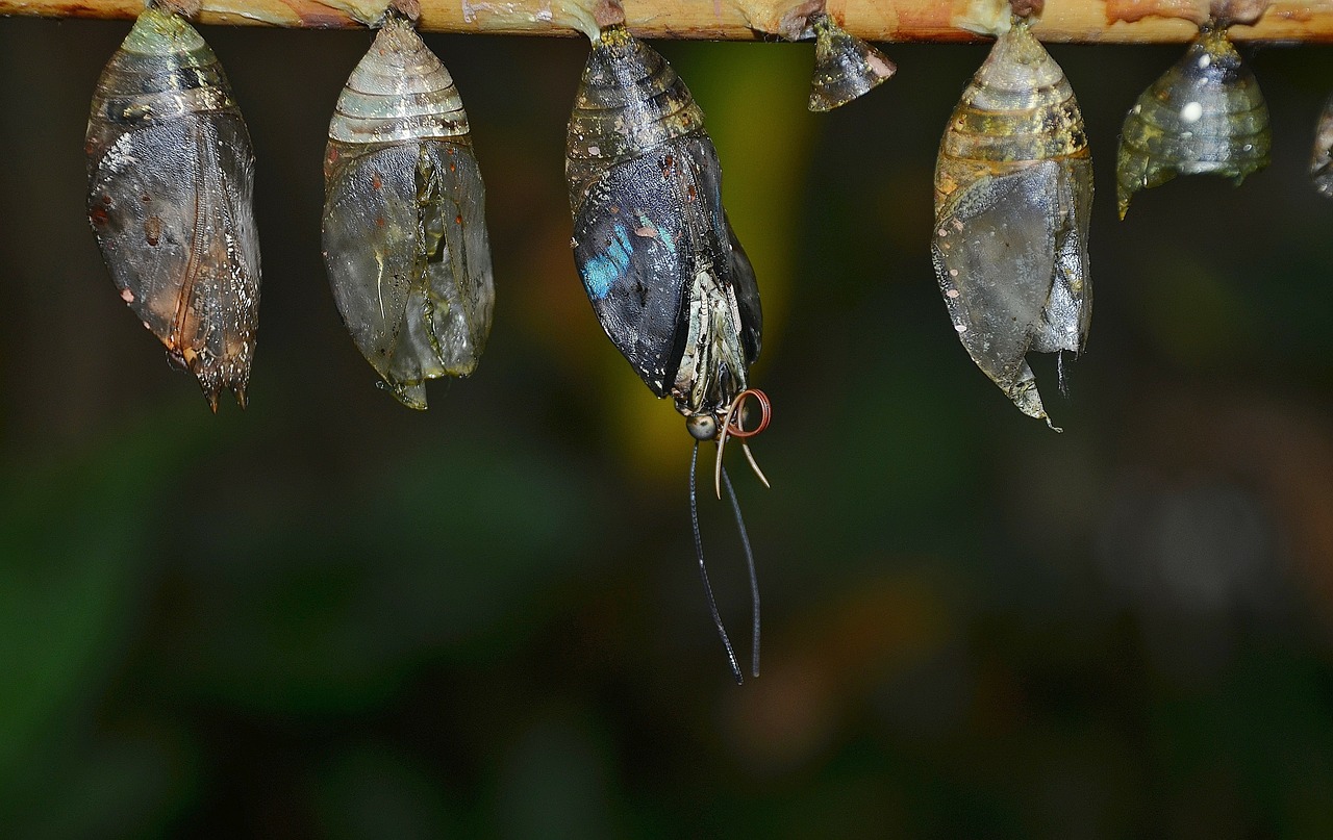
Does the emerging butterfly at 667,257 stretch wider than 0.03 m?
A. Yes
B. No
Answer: B. No
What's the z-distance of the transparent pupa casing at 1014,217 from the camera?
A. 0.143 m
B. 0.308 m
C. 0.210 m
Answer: A. 0.143 m
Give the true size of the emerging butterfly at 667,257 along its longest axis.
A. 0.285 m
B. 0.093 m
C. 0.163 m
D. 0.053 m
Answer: D. 0.053 m
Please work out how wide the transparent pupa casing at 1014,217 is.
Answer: 0.012 m
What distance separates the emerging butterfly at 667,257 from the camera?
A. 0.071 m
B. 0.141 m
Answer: B. 0.141 m
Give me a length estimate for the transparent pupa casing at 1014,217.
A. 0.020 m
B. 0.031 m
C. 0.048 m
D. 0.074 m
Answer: B. 0.031 m
